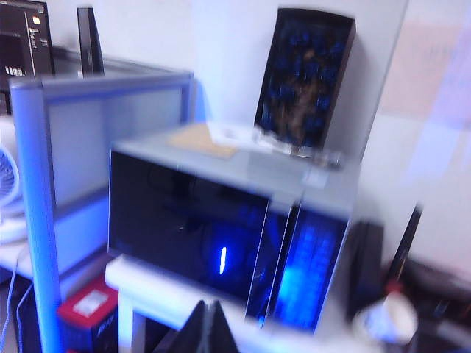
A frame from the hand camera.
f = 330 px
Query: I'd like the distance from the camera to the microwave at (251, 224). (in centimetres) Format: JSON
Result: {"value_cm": 57.4}
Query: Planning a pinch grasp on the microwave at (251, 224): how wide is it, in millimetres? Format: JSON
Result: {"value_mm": 281}
